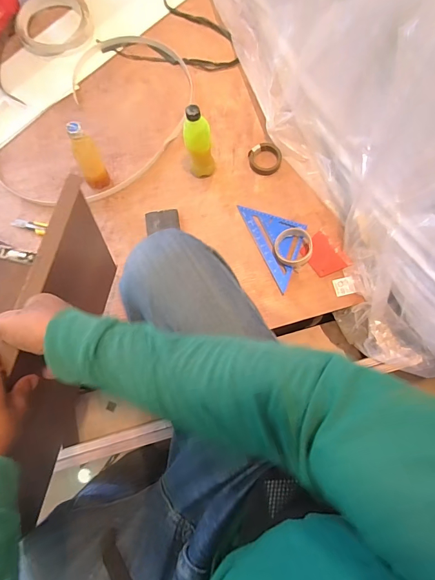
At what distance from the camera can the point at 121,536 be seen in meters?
0.478

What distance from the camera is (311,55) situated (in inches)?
33.59

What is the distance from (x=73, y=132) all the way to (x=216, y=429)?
71.7 centimetres

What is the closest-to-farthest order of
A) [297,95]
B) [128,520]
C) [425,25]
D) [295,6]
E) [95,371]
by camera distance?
[95,371], [128,520], [425,25], [295,6], [297,95]

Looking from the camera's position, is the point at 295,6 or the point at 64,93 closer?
the point at 295,6

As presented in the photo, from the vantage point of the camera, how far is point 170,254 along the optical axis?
41.6 centimetres

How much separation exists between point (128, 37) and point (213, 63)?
0.846 feet

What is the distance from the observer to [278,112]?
2.995 feet

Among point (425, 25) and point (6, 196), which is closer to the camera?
point (425, 25)

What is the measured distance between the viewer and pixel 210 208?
3.062ft

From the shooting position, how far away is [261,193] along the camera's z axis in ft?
3.061

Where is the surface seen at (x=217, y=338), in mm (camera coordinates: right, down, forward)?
(0, 44, 334)

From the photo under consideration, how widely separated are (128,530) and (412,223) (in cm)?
73.1

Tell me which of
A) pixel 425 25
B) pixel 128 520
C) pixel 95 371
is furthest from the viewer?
pixel 425 25

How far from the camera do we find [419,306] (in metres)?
0.789

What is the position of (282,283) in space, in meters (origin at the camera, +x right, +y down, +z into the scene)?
(0.154, -0.016, 0.873)

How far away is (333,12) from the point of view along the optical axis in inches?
29.63

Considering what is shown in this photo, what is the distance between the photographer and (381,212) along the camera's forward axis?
80.7 cm

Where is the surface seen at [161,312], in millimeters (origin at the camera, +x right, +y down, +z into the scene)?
(-64, 26, 415)

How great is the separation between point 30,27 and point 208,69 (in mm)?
529

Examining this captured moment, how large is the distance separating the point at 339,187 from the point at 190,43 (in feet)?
1.945

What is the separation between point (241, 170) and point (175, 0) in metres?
0.583
